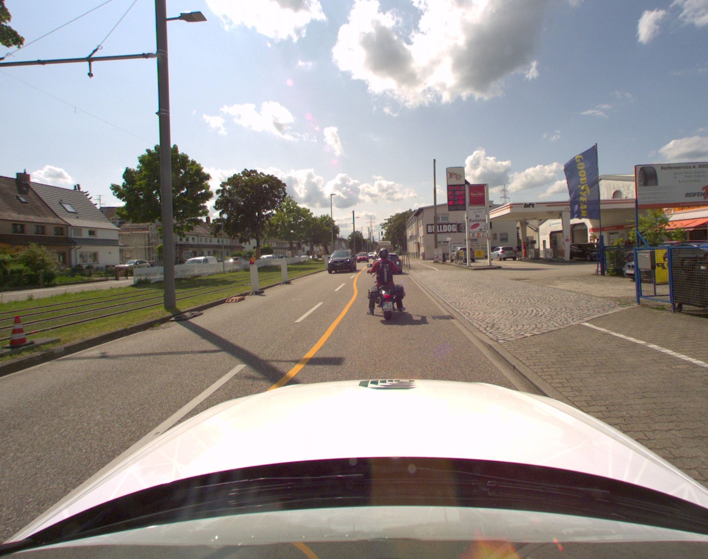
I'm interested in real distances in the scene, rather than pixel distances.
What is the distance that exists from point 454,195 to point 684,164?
1759 centimetres

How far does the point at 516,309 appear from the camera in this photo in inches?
308

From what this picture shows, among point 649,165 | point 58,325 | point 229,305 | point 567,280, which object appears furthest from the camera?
point 567,280

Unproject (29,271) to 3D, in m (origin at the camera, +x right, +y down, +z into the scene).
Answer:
(-21.36, -0.64, 24.52)

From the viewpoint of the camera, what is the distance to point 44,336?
7810mm

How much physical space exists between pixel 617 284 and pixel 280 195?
3917cm

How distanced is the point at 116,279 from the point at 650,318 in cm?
3624

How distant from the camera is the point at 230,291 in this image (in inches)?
608

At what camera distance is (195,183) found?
82.9 ft

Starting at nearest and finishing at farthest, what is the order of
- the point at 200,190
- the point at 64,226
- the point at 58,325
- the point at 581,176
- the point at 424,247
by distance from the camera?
the point at 58,325, the point at 581,176, the point at 200,190, the point at 64,226, the point at 424,247

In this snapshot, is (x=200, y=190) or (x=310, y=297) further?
(x=200, y=190)

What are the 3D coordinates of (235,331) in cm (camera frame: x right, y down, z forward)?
(-241, 102, 735)

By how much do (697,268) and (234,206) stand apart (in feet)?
131

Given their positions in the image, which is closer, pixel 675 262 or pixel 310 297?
pixel 675 262

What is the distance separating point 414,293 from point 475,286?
2564 millimetres

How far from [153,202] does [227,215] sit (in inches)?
822

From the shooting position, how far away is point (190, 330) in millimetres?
7903

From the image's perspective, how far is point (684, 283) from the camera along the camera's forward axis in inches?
244

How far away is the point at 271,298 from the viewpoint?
12.6 meters

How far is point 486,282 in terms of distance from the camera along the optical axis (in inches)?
546

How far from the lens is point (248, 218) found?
39.6m

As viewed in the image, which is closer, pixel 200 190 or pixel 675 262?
pixel 675 262

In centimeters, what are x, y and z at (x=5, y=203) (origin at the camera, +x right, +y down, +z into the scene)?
(-3240, -716, 3424)
